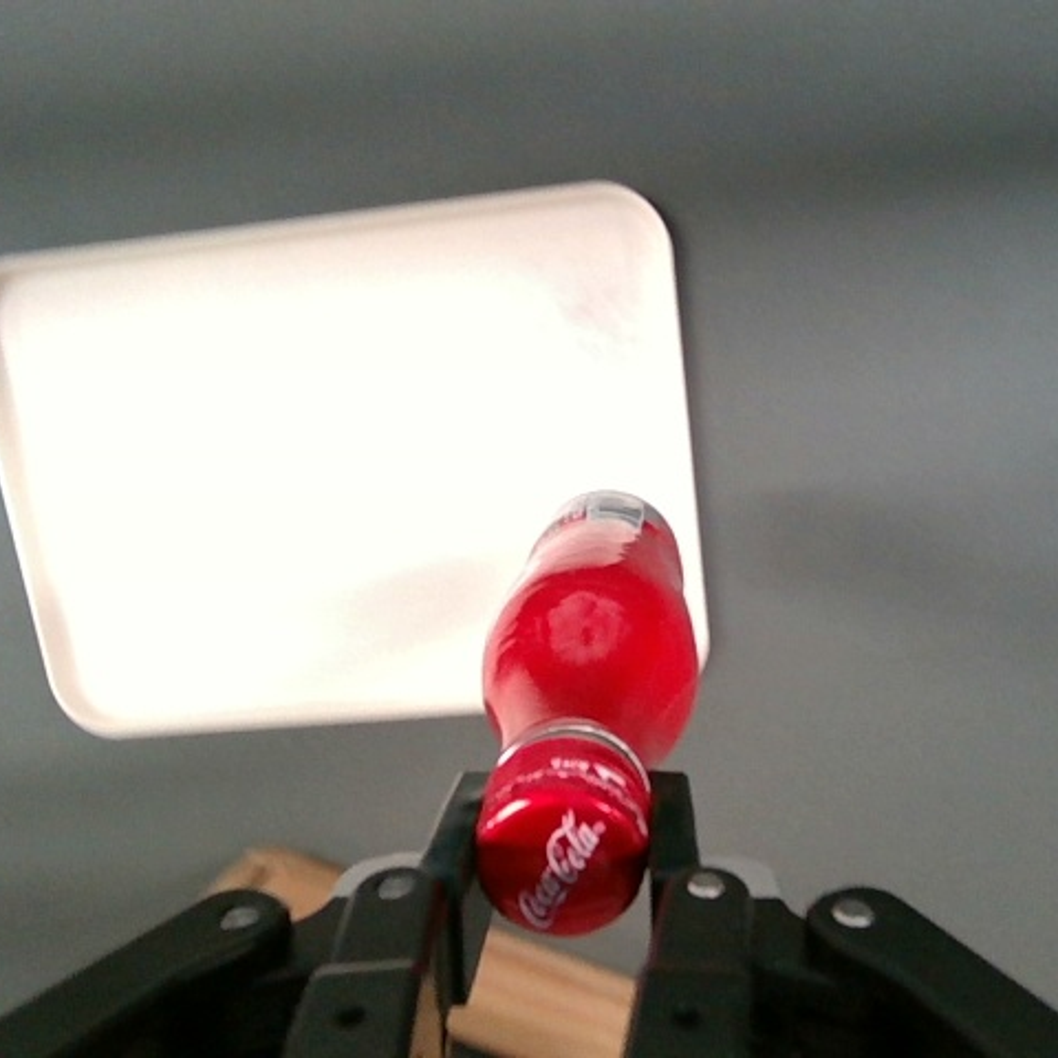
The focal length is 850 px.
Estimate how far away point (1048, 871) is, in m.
0.48
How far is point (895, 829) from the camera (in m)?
0.47
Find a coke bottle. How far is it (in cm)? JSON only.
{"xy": [591, 649], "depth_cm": 16.9}
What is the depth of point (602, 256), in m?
0.42
